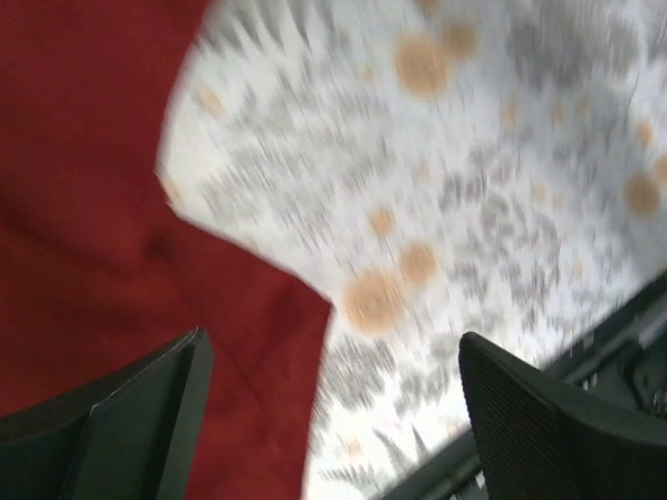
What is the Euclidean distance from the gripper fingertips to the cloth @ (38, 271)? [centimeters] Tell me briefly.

The cloth @ (38, 271) lies roughly 16.0 centimeters from the fingertips.

